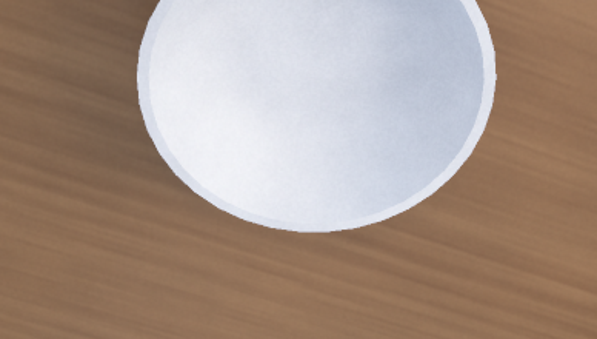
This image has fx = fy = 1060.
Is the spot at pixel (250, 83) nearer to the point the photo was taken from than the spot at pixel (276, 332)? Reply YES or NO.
YES.
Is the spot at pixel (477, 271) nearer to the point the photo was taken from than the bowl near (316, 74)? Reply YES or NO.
NO.
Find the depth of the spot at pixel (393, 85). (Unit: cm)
Approximately 29.4 centimeters.
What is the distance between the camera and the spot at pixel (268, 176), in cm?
Approximately 30.1 centimeters.
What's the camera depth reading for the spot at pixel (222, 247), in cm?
Approximately 33.1 centimeters.
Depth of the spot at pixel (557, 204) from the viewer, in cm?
Approximately 32.3 centimeters.
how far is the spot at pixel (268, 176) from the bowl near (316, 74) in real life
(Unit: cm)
Approximately 3.2 centimeters.
